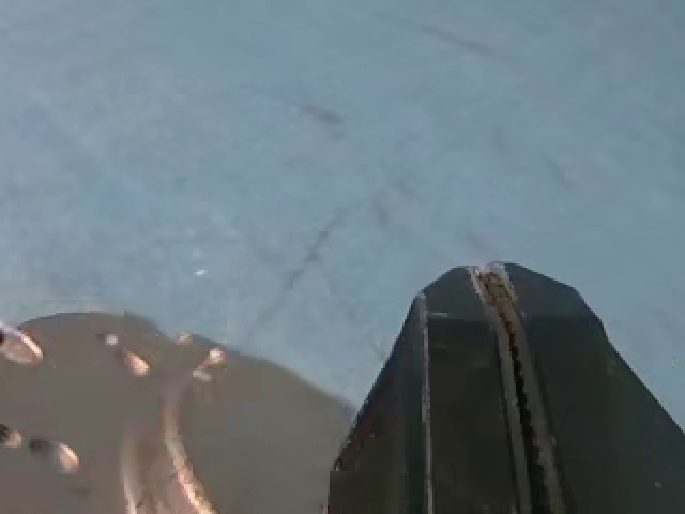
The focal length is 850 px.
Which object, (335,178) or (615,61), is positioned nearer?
(335,178)

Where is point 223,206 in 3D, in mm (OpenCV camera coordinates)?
(-34, -15, 244)

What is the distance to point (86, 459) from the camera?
0.110 m

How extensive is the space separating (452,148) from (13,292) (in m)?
0.135

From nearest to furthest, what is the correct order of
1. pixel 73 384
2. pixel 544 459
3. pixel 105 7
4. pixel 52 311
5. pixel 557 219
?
pixel 544 459 → pixel 73 384 → pixel 52 311 → pixel 557 219 → pixel 105 7

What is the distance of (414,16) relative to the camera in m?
0.311

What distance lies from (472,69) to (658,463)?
0.789ft

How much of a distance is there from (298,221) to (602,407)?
17.6cm

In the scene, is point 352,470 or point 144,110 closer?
point 352,470

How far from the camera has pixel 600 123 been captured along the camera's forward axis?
0.912 ft

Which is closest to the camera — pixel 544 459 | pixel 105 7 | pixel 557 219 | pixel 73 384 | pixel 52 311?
pixel 544 459

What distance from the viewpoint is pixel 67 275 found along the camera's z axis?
22.4 centimetres

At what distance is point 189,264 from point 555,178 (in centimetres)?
11.5

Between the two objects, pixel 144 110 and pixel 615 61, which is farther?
pixel 615 61

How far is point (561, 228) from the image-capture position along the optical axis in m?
0.247

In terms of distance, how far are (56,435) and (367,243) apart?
0.449ft

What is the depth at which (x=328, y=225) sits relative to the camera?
0.242 metres

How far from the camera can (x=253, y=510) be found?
104 millimetres

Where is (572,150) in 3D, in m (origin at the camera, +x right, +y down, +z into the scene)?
(0.075, -0.034, 0.268)

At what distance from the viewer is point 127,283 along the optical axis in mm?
224

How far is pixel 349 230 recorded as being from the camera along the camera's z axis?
0.792 feet

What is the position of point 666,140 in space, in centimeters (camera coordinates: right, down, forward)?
(10.9, -3.9, 27.5)

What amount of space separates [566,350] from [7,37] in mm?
260
